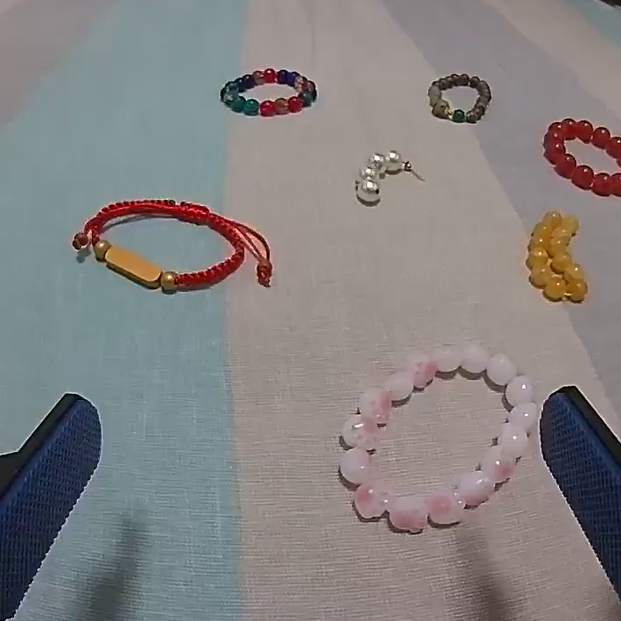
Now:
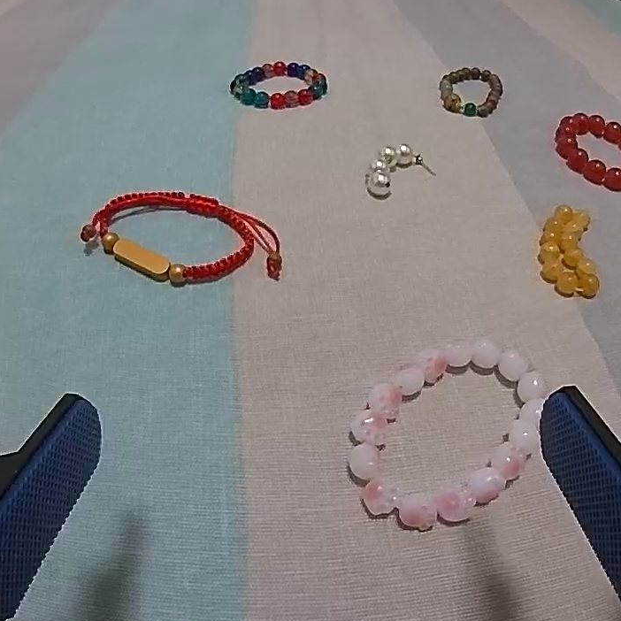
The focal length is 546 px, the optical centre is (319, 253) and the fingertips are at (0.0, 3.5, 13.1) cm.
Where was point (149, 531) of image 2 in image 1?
[145, 535]
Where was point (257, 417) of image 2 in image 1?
[250, 422]
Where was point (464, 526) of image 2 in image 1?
[455, 529]
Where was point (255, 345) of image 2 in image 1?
[247, 350]
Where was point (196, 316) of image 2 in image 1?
[189, 322]
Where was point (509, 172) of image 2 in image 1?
[499, 178]
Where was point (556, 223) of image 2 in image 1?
[545, 228]
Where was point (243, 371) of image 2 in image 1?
[236, 376]
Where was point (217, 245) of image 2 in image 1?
[208, 253]
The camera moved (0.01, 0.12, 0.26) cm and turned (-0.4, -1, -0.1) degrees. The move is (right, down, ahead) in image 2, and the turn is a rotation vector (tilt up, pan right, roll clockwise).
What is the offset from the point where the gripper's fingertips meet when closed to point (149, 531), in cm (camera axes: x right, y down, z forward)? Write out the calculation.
Match in image 1: (145, 535)
Lens distortion: too large to triangulate
Depth ≈ 14.9 cm
Right of the camera ≈ -5.3 cm
Down from the camera ≈ 8.7 cm
Offset = (right, down, depth) − fingertips = (-5.3, 8.7, 14.9) − (0.0, 3.5, 13.1) = (-5.3, 5.2, 1.8) cm
Would closing now pinch that exact spot? no
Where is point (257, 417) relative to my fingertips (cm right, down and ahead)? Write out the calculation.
Match in image 1: (250, 422)
Lens distortion: small
Without the rotation = (250, 422) rotated by (0.4, 1, 0.1) degrees = (260, 417)
Shift in x = 260 − 257 = 3 px, too small to triangulate
Depth ≈ 18.2 cm
Right of the camera ≈ -2.1 cm
Down from the camera ≈ 5.7 cm
Offset = (right, down, depth) − fingertips = (-2.1, 5.7, 18.2) − (0.0, 3.5, 13.1) = (-2.1, 2.2, 5.1) cm
Would closing now pinch that exact spot? no
